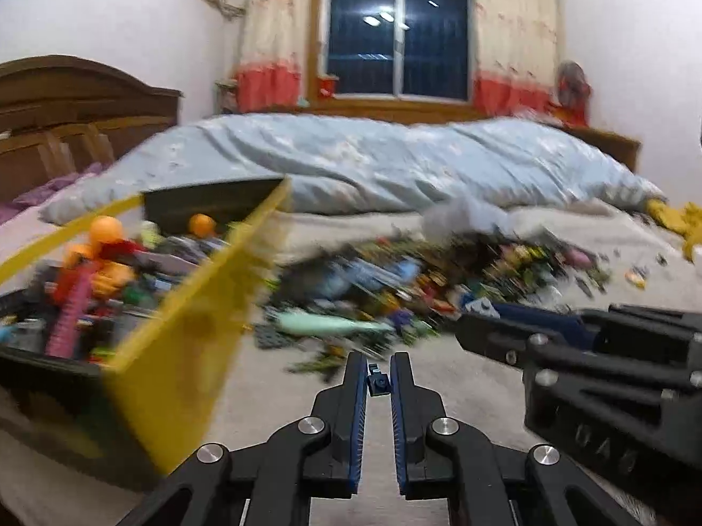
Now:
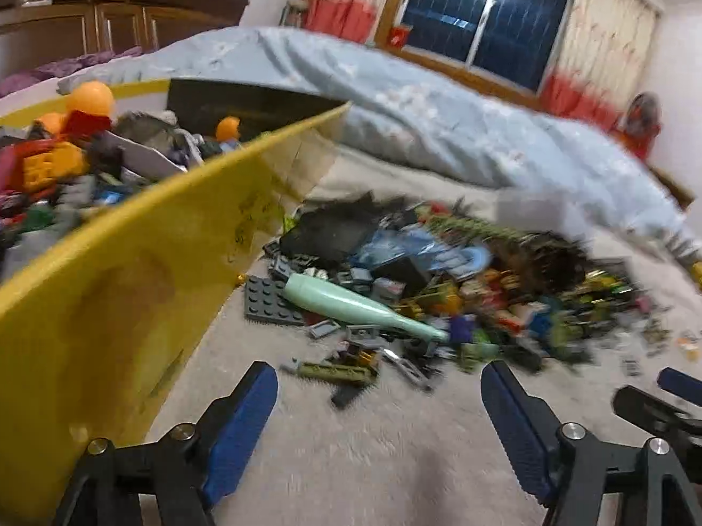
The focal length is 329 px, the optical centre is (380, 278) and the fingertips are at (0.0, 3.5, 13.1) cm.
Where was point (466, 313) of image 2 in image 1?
[404, 308]
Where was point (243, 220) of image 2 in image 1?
[236, 290]
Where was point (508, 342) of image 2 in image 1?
[441, 320]
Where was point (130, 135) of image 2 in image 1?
[148, 249]
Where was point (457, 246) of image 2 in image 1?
[387, 266]
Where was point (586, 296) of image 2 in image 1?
[512, 269]
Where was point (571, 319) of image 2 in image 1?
[498, 291]
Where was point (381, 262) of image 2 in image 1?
[337, 292]
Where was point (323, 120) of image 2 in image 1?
[280, 200]
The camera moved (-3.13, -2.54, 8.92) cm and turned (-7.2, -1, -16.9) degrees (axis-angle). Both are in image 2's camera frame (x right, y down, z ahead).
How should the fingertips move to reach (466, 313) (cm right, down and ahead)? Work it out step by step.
Same point in image 1: (404, 308)
Lens distortion: small
With the camera's turn undone = (404, 308) rotated by (7.2, 1, 16.9) degrees = (406, 274)
Parallax in x = 406 − 466 = -60 px
Pixels from centre = 406 − 380 = 26 px
Depth = (focal length × move right − pixels from centre × move ahead) ÷ parallax = (329 × (-3.13) − 26 × 8.92) ÷ (-60) = (-1029.77 − 231.92) ÷ (-60) = -1261.69 ÷ (-60) = 21.0 cm
Right of the camera ≈ 5.7 cm
Down from the camera ≈ 2.3 cm
Offset = (right, down, depth) − fingertips = (5.7, 2.3, 21.0) − (0.0, 3.5, 13.1) = (5.7, -1.2, 7.9) cm
Between the fingers? no
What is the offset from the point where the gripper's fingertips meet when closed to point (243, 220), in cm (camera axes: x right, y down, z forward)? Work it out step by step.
Same point in image 1: (236, 290)
Lens distortion: too large to triangulate
Estimated depth ≈ 15.1 cm
Right of the camera ≈ -6.8 cm
Down from the camera ≈ -2.9 cm
Offset = (right, down, depth) − fingertips = (-6.8, -2.9, 15.1) − (0.0, 3.5, 13.1) = (-6.8, -6.4, 2.0) cm
Between the fingers? no
